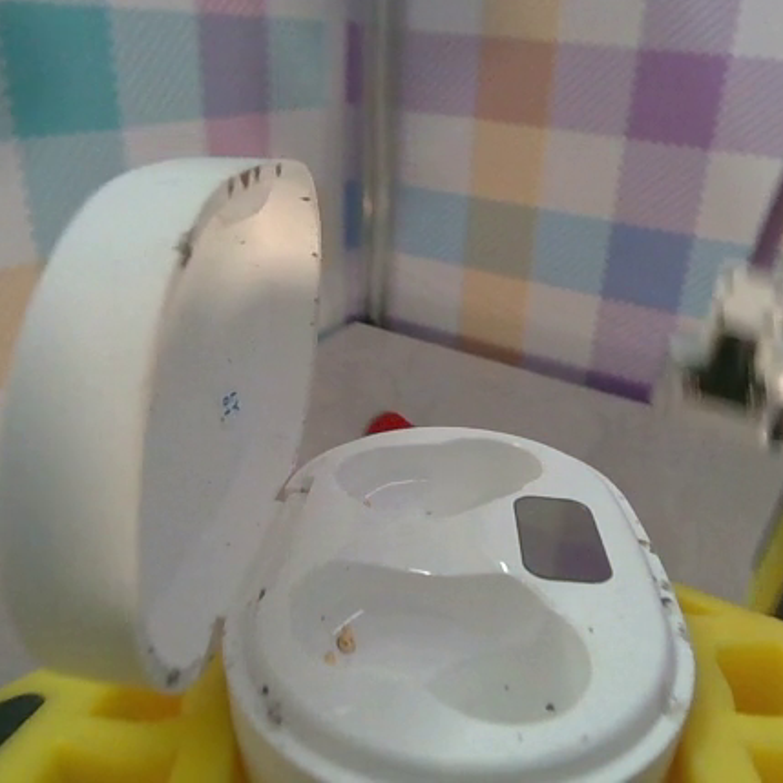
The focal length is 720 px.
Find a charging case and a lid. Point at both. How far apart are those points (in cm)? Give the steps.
Charging case: at (440, 601), depth: about 6.5 cm
Lid: at (95, 544), depth: about 5.1 cm
Gap across the image: about 2.6 cm
Depth gap = 6.5 - 5.1 = 1.4 cm
Straight-line distance = sqrt(gap across the image^2 + depth gap^2) = sqrt(2.6^2 + 1.4^2) = 3.0 cm
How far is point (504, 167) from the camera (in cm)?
81.7
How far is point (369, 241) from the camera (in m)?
0.90
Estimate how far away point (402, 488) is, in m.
0.08
